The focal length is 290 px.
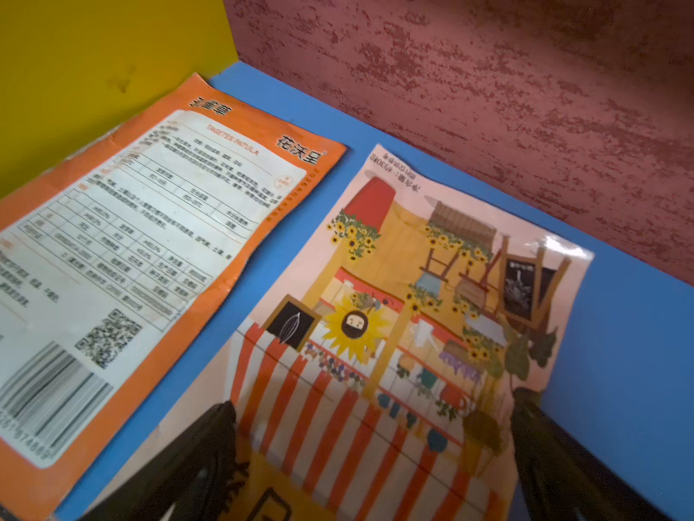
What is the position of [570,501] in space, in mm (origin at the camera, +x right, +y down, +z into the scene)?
(53, 53, 66)

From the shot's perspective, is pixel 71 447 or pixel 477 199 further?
pixel 477 199

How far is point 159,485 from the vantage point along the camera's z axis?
6.9cm

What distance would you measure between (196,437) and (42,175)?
0.145 m

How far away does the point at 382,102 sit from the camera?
0.317m

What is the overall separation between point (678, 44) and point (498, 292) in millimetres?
212

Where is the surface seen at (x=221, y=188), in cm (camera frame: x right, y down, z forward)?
(-6.1, -3.3, 14.7)

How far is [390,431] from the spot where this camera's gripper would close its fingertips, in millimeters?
10

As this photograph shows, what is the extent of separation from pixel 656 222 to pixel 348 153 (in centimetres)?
30.6

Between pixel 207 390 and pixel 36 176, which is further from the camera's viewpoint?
pixel 36 176

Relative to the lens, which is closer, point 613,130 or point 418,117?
point 613,130

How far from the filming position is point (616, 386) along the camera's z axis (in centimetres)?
10.9

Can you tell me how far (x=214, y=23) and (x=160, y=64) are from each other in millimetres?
42

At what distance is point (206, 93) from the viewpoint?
183 millimetres

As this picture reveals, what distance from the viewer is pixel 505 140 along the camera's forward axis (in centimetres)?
27.5

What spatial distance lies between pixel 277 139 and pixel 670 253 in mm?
379

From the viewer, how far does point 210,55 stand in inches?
7.45

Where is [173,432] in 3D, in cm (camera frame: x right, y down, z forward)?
(-5.7, 5.3, 10.1)

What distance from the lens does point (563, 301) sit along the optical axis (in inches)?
4.74

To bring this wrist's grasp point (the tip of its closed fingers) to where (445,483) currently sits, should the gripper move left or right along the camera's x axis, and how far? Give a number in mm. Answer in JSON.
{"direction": "right", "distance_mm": 25}

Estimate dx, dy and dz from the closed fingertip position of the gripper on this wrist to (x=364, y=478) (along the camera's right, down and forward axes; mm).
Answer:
(-2, 16, -2)

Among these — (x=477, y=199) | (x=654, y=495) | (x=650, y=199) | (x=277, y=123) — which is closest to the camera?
(x=654, y=495)

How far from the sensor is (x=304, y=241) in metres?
0.136

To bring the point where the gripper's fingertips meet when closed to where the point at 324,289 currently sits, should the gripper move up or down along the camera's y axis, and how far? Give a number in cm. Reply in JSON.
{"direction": "up", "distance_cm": 3.7}

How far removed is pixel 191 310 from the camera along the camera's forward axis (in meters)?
0.119

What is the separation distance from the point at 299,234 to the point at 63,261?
0.094 metres

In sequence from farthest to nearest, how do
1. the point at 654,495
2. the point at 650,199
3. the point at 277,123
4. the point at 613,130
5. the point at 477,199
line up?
the point at 650,199 > the point at 613,130 > the point at 277,123 > the point at 477,199 > the point at 654,495
